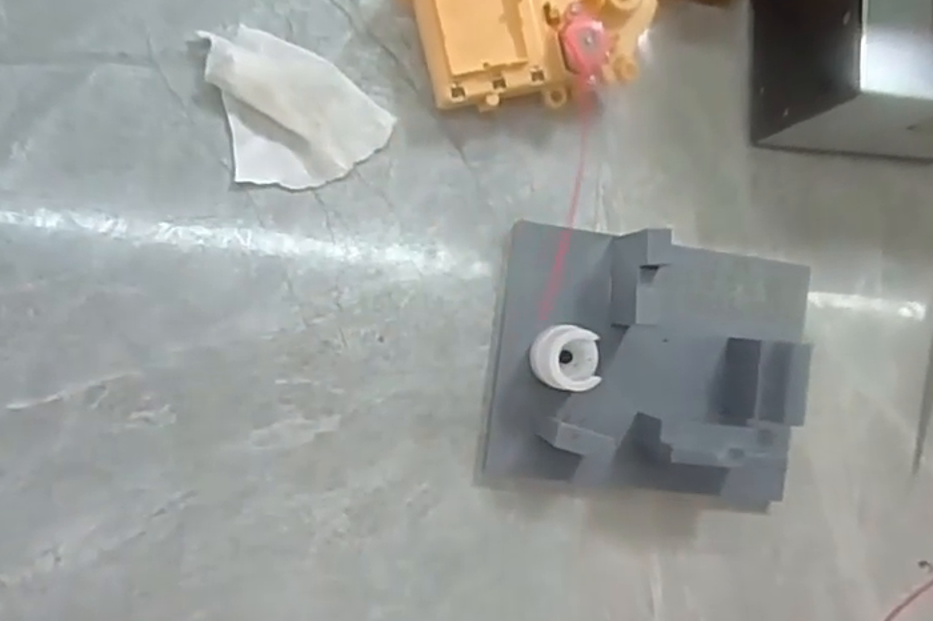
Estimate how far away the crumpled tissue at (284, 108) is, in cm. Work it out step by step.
Endpoints: (226, 119), (395, 119)
True span ≈ 6.9 cm
Apparent span = 395 - 226 = 169 px
Focal length ≈ 750 px
Distance = focal length * true span / apparent span = 750 * 6.9 / 169 = 30.6 cm
